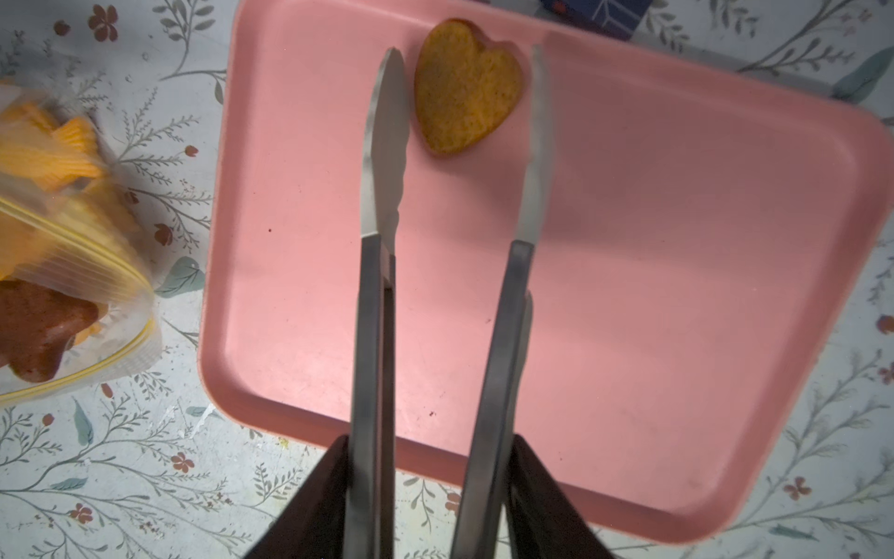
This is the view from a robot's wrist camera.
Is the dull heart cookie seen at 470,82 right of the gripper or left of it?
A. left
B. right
B.
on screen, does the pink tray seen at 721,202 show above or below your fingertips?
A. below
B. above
B.
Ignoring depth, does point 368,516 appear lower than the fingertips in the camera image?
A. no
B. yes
B.
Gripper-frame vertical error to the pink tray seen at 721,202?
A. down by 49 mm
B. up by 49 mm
B.
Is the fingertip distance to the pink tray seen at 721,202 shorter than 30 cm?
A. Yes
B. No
A.
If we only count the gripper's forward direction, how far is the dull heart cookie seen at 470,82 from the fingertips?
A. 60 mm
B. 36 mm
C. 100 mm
C.
